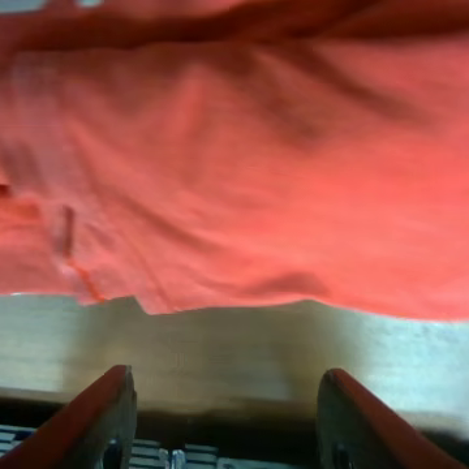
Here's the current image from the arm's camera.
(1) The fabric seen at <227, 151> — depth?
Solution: It's roughly 14.9 centimeters from the lens.
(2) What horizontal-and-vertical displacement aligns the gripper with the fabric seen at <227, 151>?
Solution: The move is 0.0 centimeters to the right and 3.5 centimeters up.
